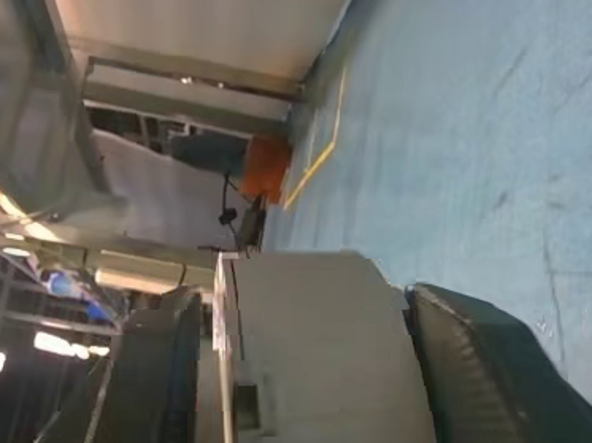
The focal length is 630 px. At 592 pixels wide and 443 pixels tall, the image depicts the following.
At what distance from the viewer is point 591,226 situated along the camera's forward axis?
0.230 metres

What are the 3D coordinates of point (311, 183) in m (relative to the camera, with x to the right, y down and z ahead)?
(0.019, -0.049, 0.828)

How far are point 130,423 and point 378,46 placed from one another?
598 mm

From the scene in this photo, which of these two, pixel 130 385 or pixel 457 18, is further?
pixel 457 18

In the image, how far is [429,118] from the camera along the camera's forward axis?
0.428m

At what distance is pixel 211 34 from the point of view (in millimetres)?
943

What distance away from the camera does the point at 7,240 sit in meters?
0.980

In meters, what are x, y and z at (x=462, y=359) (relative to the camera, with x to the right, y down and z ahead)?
(0.020, 0.016, 0.076)

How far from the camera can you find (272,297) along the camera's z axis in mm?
93

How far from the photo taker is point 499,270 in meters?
0.288

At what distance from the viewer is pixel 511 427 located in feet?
0.213

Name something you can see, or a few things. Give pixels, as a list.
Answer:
- lid (222, 377)

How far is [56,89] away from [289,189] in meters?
0.429

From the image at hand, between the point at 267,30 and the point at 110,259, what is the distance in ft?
1.516

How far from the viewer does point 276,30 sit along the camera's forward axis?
0.916 m

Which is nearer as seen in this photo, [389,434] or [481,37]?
[389,434]

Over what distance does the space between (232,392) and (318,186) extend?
71.0 centimetres

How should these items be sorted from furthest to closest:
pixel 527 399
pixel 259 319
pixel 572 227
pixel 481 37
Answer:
1. pixel 481 37
2. pixel 572 227
3. pixel 259 319
4. pixel 527 399
